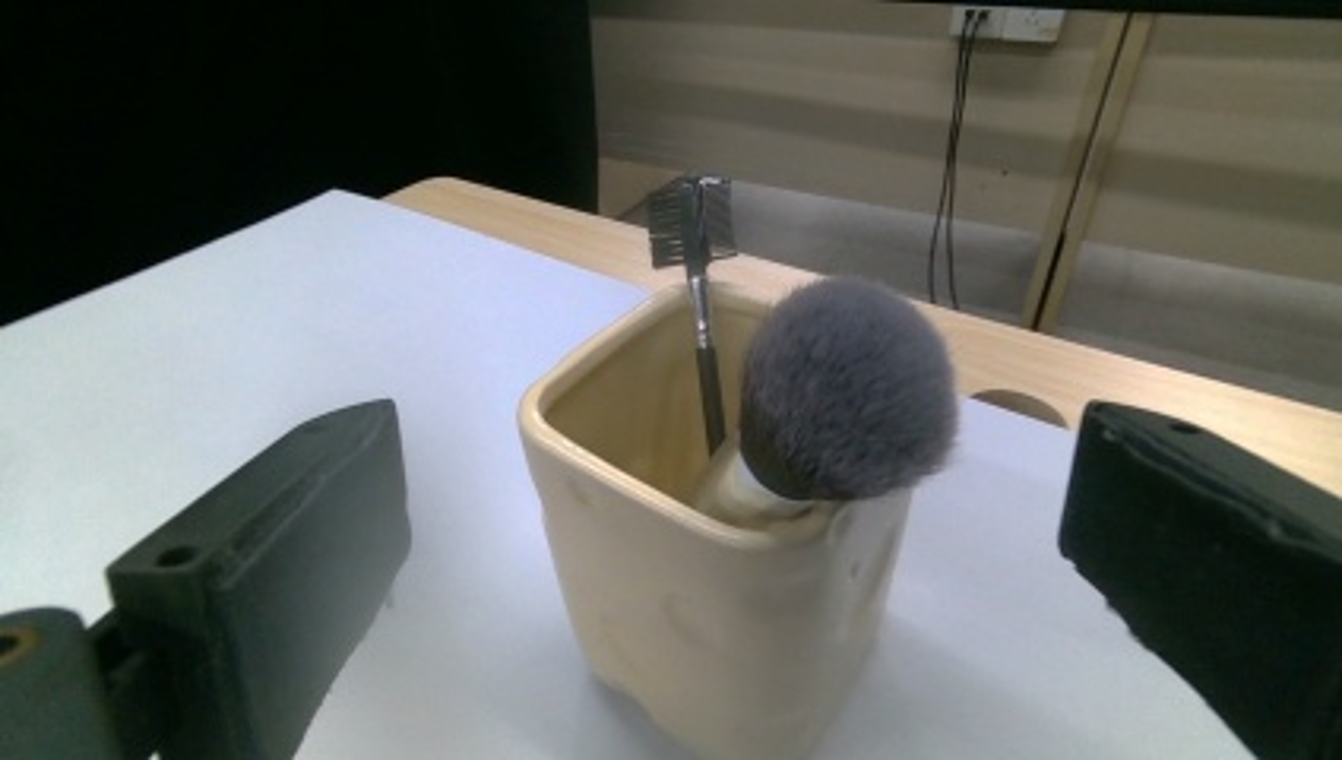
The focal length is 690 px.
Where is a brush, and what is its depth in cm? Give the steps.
Position in the image: (849, 410)
Edge pixels: (746, 383), (943, 453)
Span in pixels = sqrt((943 - 746)**2 + (453 - 383)**2) = 209 px
Real span ~ 3.0 cm
Depth = focal length * real span / span in pixels = 690 * 3.0 / 209 = 9.9 cm
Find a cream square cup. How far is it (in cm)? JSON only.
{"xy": [723, 615], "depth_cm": 14.2}
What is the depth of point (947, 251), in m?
1.409
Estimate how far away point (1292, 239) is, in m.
1.076
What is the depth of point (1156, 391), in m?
0.341
